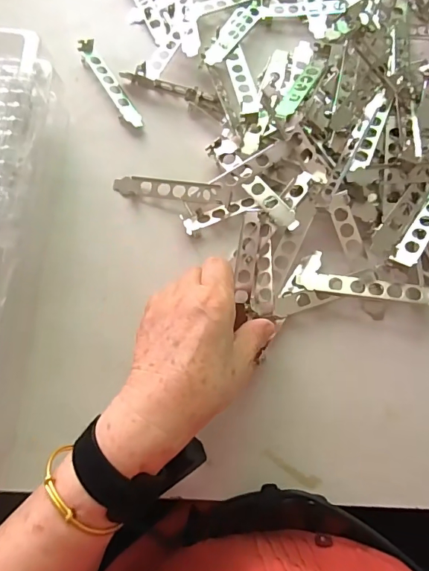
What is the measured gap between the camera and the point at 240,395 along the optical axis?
370 millimetres

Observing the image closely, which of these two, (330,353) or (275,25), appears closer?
(330,353)

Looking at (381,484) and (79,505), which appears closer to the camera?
(79,505)

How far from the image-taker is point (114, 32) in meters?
0.467

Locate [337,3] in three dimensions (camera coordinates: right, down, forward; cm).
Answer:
(13.6, -31.3, 46.1)

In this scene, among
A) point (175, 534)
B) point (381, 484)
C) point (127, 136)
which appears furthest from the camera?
point (127, 136)

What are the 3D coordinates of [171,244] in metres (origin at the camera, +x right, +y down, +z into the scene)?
(-0.042, -0.040, 0.407)

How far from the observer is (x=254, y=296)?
38.0 cm

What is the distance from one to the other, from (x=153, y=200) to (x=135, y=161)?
0.163 feet

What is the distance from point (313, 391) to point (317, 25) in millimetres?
379

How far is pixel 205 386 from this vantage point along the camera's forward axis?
0.895 ft

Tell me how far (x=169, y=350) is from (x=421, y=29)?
17.85 inches

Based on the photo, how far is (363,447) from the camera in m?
0.358

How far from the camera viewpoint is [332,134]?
40.5 cm

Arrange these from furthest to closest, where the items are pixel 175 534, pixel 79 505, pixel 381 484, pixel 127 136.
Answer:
pixel 127 136
pixel 175 534
pixel 381 484
pixel 79 505

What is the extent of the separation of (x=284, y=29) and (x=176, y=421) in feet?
1.437

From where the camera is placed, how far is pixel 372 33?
0.440 meters

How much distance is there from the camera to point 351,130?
393 millimetres

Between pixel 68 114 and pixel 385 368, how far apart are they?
0.401m

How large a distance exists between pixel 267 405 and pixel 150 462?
5.29 inches

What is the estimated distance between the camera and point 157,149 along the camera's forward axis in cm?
43.3

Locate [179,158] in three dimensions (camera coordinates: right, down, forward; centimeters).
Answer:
(-3.6, -13.0, 42.9)
